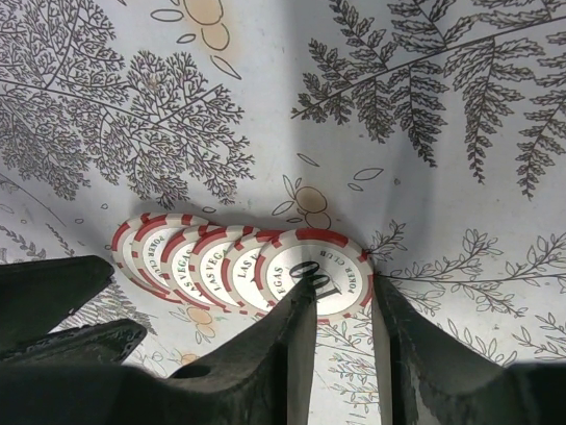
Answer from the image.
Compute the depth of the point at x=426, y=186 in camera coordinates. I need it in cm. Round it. roughly 12 centimeters
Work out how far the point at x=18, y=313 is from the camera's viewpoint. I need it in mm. roughly 192 millimeters
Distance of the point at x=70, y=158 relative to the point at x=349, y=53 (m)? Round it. roughly 0.12 meters
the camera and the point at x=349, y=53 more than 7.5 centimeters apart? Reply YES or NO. YES
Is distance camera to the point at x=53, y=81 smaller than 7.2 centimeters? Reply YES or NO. NO
